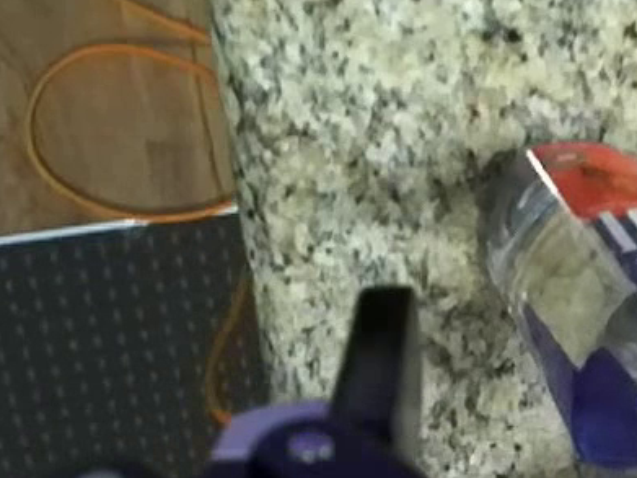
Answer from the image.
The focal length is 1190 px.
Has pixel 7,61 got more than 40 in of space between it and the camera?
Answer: Yes
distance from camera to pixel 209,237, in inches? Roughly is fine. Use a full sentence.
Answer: Pixel 209,237 appears at a camera distance of 53 in.
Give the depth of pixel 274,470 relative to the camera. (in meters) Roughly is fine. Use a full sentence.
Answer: The distance between the lens and pixel 274,470 is 0.11 m.
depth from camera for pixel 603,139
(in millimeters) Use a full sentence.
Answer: The camera sees pixel 603,139 at a depth of 429 mm.
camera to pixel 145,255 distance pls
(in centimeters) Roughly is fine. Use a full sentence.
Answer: The estimated depth of pixel 145,255 from the camera is 136 cm.
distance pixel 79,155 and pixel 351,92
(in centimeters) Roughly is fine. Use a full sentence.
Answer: The estimated distance from pixel 351,92 to pixel 79,155 is 92 cm.
